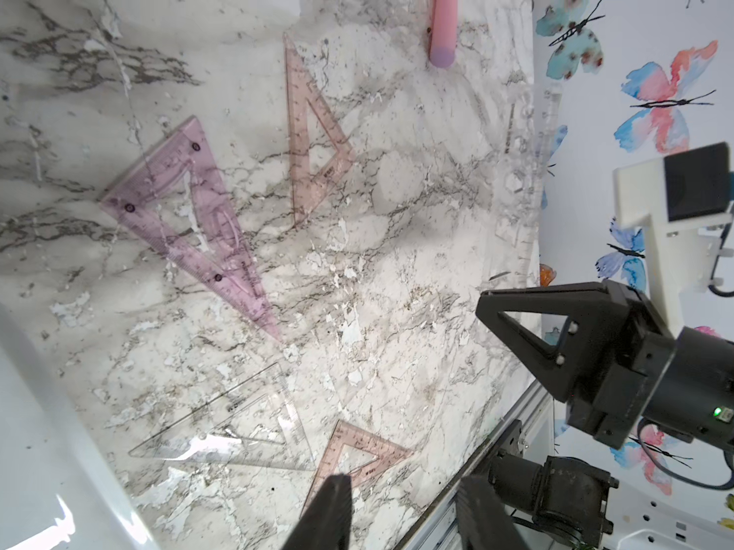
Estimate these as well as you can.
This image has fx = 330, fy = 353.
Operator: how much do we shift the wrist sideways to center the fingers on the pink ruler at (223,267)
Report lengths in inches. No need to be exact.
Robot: Left: 4 in.
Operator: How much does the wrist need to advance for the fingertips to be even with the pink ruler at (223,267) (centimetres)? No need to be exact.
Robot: 12 cm.
